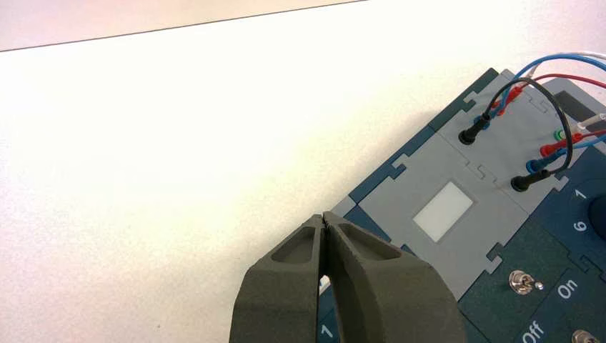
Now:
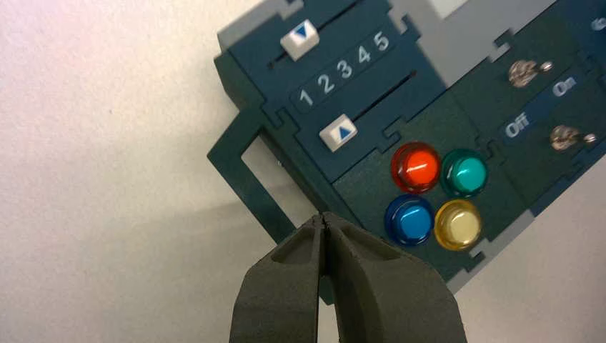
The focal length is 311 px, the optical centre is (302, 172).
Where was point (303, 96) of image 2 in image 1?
[324, 332]
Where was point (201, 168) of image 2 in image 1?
out of view
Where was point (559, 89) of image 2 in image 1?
[564, 292]
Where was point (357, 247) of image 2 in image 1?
on the gripper
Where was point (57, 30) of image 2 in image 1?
[124, 259]
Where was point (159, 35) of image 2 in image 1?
[202, 254]
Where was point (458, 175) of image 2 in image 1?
out of view
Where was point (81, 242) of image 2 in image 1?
out of view
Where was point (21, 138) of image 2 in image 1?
out of view
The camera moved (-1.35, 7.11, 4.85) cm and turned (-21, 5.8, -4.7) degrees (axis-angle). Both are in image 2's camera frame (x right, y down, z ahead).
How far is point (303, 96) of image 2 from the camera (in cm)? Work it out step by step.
Same point in image 1: (324, 332)
Lens distortion: small
Corrected for the turn = (324, 332) rotated by (21, -5.8, 4.7) degrees = (284, 206)
Parallax in y = 206 - 96 = 110 px
Pixels from centre = 206 - 172 = 34 px
Depth = (focal length × move down - pixels from centre × move ahead) / parallax = (311 × 7.11 - 34 × 4.85) / 110 = (2211.21 - 164.9) / 110 = 2046.31 / 110 = 18.6 cm
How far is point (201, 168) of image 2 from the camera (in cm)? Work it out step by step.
Same point in image 1: out of view, so can't triangulate
Depth by eye ≈ 25.5 cm
